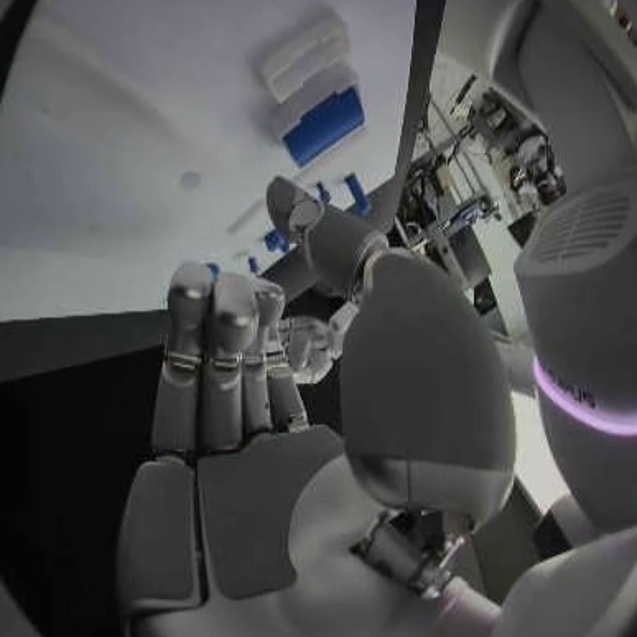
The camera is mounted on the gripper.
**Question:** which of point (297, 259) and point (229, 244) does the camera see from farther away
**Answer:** point (297, 259)

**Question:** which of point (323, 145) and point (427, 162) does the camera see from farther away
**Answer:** point (427, 162)

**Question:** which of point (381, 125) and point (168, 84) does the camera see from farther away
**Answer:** point (381, 125)

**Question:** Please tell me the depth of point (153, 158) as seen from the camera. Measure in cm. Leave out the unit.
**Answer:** 9.8

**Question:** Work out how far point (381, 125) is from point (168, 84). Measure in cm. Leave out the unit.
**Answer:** 20.5

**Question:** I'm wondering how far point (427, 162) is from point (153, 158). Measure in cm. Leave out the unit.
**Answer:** 146.5

